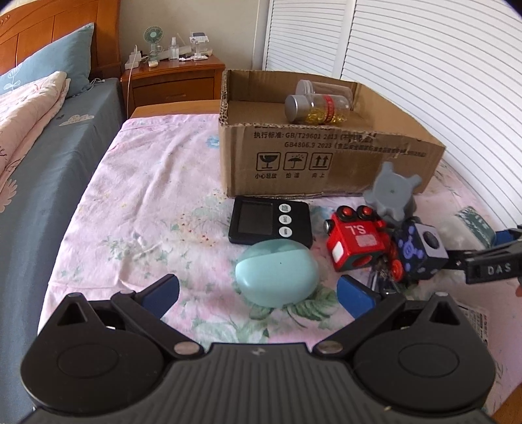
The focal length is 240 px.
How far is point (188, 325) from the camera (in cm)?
14.8
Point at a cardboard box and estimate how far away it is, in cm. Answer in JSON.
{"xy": [269, 156], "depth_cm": 20.1}
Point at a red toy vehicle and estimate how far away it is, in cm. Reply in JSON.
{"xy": [358, 240], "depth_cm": 17.2}
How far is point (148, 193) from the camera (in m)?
0.231
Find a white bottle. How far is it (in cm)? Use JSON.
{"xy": [173, 49], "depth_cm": 95.5}
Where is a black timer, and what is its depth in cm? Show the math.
Position in the image: (258, 219)
Edges: (231, 219), (311, 225)
Apparent span = √((311 − 231)² + (225 − 219)²) = 80 px
Real span ≈ 6.9 cm
Depth = focal length × real span ÷ apparent span = 240 × 6.9 ÷ 80 = 20.7 cm
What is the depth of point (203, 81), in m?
0.952
